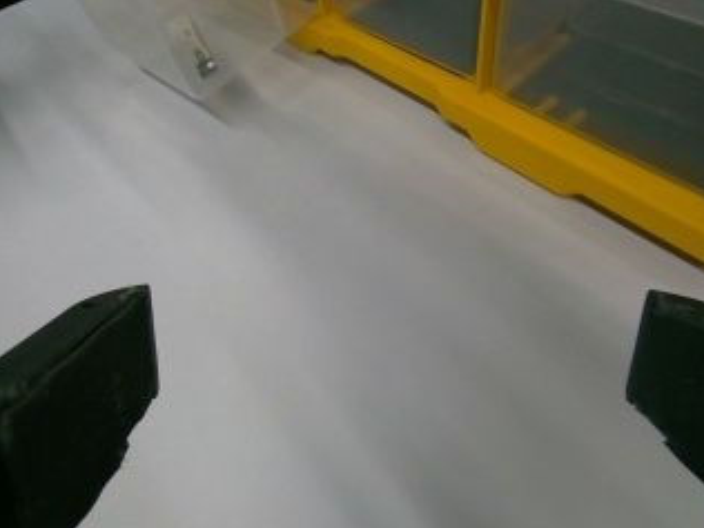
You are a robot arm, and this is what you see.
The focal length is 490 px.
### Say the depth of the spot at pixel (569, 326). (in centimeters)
19.2 cm

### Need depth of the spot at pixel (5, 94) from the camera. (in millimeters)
349 mm

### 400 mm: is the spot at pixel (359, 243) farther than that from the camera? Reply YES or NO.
NO

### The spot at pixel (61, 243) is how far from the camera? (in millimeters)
255 mm

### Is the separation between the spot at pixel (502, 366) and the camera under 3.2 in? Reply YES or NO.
NO

